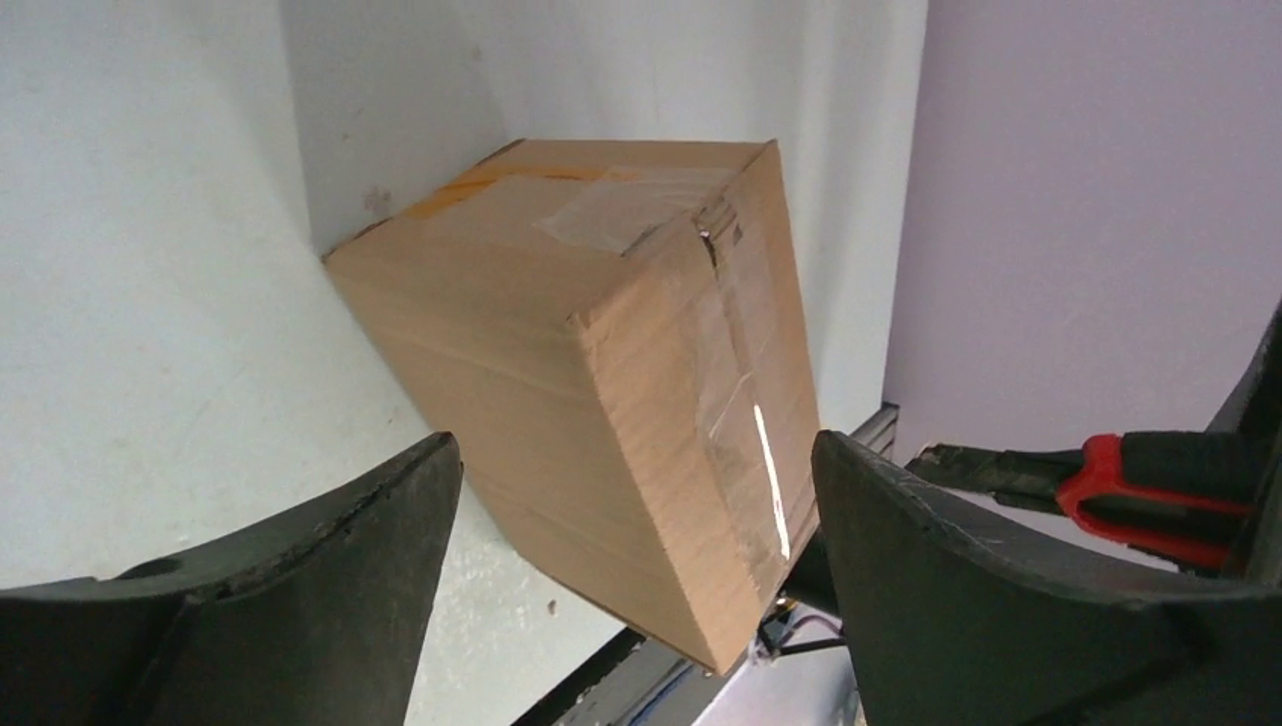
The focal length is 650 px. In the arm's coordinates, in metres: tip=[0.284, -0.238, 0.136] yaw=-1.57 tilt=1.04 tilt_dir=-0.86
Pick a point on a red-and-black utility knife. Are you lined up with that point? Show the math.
Red-and-black utility knife: at (1155, 487)
Going straight down, the gripper lands at: (344, 351)
Error right in the image: about 0.048 m
Error up in the image: about -0.002 m
Image right, in the arm's axes = (cos(yaw), sin(yaw)) = (cos(-1.57), sin(-1.57)) = (0.001, -1.000)
Image up, in the arm's axes = (-sin(yaw), cos(yaw)) = (1.000, 0.001)
Move = error right * image right + error up * image up = 0.048 * (0.001, -1.000) + (-0.002) * (1.000, 0.001) = (-0.002, -0.048) m
New position = tip + move = (0.284, -0.238) + (-0.002, -0.048) = (0.282, -0.286) m
Distance to move = sqrt((-0.002)^2 + (-0.048)^2) = 0.048 m
Lined up (within 0.02 m)? 0.048 >= 0.02, so no
